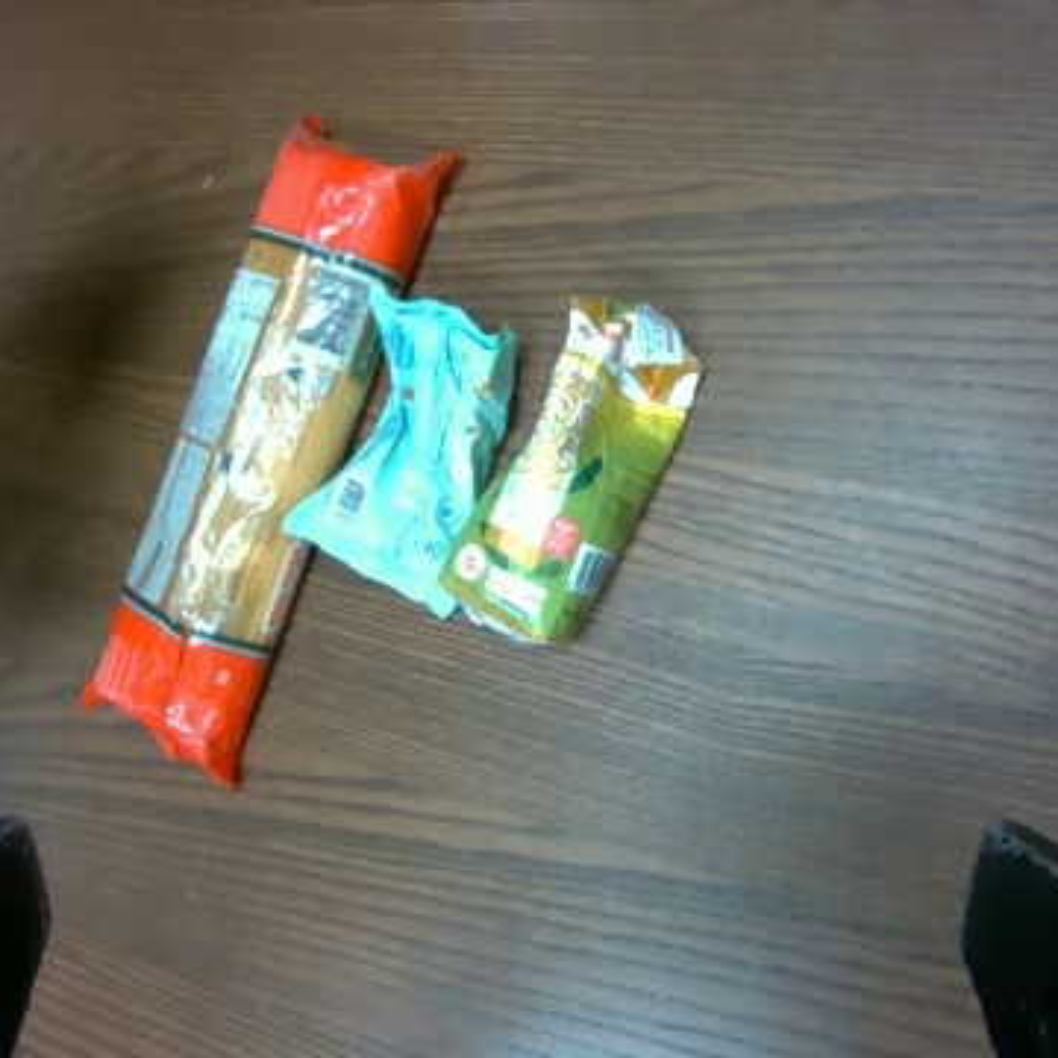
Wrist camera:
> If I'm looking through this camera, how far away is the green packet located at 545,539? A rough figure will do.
0.37 m
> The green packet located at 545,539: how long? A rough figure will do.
0.14 m
